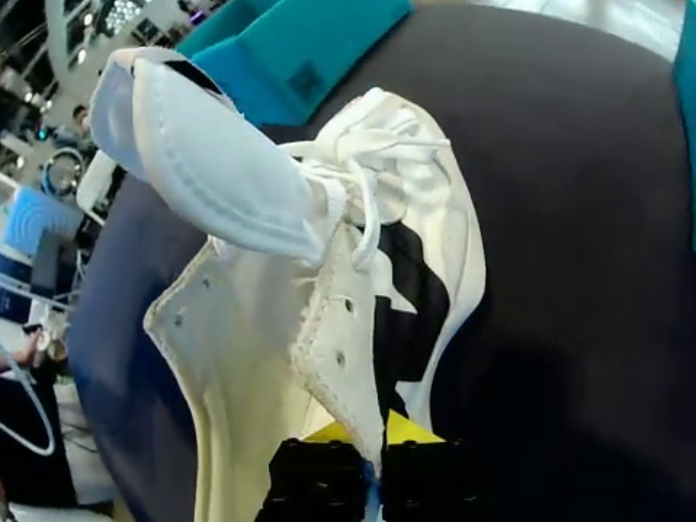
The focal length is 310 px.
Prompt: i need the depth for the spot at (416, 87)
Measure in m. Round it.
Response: 0.29

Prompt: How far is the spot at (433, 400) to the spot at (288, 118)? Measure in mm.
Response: 329

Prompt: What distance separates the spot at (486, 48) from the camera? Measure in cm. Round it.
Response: 28

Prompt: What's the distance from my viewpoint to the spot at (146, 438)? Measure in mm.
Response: 296

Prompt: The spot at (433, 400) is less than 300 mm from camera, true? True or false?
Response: true

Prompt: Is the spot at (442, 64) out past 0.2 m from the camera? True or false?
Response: true

